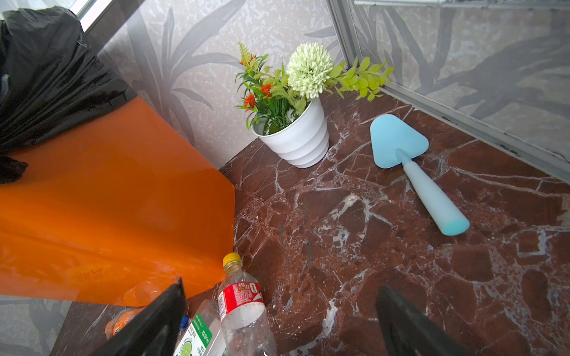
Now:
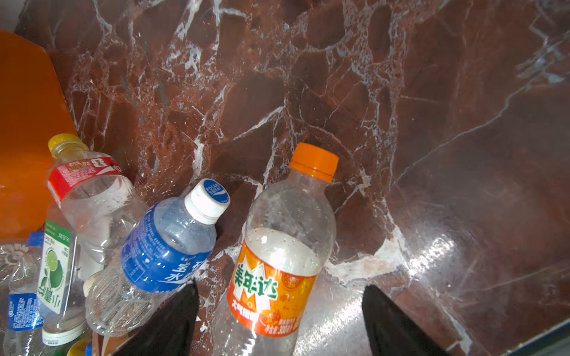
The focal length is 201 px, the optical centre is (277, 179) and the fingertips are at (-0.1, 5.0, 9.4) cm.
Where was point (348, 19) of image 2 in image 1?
[496, 266]
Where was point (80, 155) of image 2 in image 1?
[242, 275]
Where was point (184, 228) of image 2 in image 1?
out of view
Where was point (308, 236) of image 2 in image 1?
out of view
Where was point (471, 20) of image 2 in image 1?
out of view
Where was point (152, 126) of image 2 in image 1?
[294, 270]
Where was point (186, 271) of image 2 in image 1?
out of view
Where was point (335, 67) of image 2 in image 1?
[484, 303]
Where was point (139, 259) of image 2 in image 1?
out of view
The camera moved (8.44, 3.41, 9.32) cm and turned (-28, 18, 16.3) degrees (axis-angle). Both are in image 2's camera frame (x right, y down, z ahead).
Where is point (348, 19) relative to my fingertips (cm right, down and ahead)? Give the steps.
Same point in image 1: (496, 266)
Lens distortion: small, but non-square pixels can throw off triangulation
Depth ≈ 16.0 cm
Right of the camera ≈ 5.6 cm
Down from the camera ≈ -12.0 cm
From the fingertips = (right, down, depth) - fingertips = (5.6, -12.0, 16.0) - (-0.1, 5.0, 9.4) = (5.7, -17.0, 6.6) cm
Between the fingers? no
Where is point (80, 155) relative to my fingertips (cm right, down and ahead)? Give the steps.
Same point in image 1: (242, 275)
Lens distortion: small
Corrected for the turn = (242, 275) rotated by (28, -18, -16.3) degrees = (194, 189)
Parallax in x = 194 - 80 = 114 px
Pixels from centre = 194 - 277 = -83 px
Depth = (focal length * move right - pixels from centre * move ahead) / parallax = (201 * 8.44 - (-83) * 9.32) / 114 = (1696.44 - (-773.56)) / 114 = 2470 / 114 = 21.7 cm
Right of the camera ≈ -21.4 cm
Down from the camera ≈ -2.5 cm
From the fingertips = (right, down, depth) - fingertips = (-21.4, -2.5, 21.7) - (-0.1, 5.0, 9.4) = (-21.3, -7.5, 12.3) cm
Between the fingers? no
